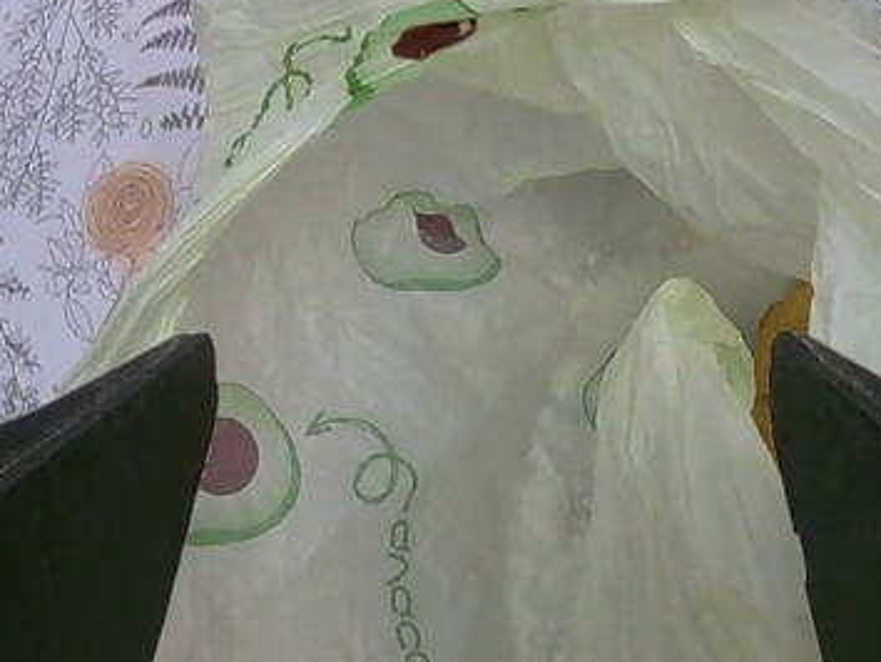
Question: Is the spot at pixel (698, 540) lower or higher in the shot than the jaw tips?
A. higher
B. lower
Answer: B

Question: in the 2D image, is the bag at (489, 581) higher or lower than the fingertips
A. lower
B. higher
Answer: A

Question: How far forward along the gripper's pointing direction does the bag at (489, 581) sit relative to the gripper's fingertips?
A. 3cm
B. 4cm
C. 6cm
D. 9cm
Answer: B

